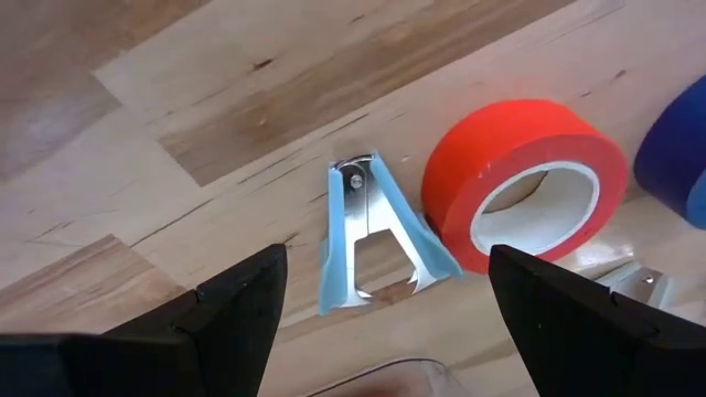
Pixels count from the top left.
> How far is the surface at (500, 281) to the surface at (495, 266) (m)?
approx. 0.005m
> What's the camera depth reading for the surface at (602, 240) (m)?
approx. 0.178m
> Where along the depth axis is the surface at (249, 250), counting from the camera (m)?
approx. 0.146m
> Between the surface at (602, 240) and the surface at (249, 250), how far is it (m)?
approx. 0.171m
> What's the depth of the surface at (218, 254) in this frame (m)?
approx. 0.145m
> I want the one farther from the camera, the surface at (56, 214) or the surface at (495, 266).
the surface at (56, 214)
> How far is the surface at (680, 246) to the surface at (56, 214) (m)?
approx. 0.289m
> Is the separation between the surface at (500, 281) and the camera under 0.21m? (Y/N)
Y
